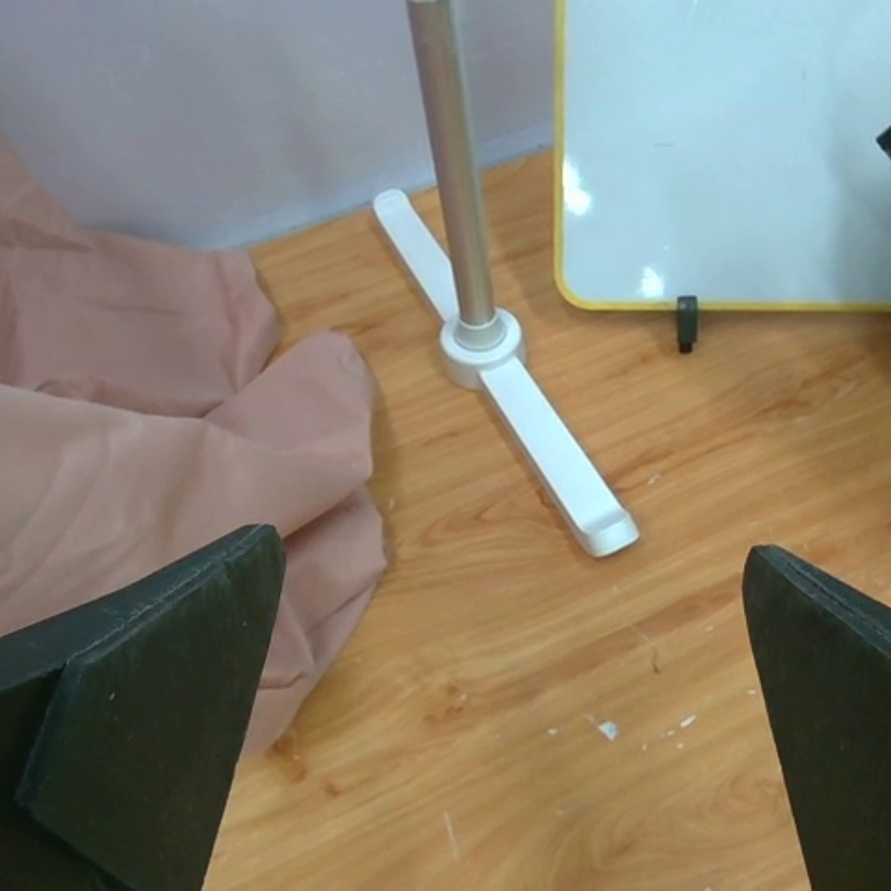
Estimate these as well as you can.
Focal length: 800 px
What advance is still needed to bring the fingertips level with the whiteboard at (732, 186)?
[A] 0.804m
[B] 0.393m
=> B
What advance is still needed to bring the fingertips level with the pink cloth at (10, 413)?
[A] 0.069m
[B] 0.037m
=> A
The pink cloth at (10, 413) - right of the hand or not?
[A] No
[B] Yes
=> A
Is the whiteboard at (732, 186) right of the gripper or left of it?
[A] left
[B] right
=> B
